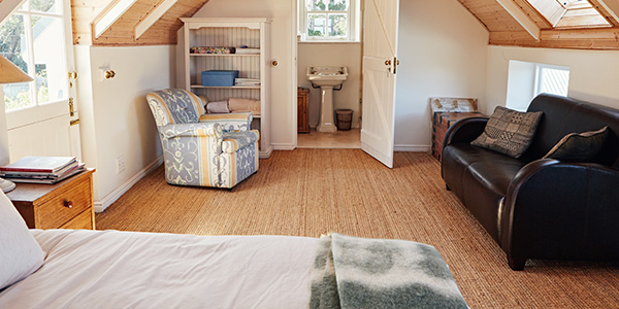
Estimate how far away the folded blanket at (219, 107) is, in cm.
615.6
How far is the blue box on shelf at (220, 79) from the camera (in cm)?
614.5
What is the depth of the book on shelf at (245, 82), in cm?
619.9
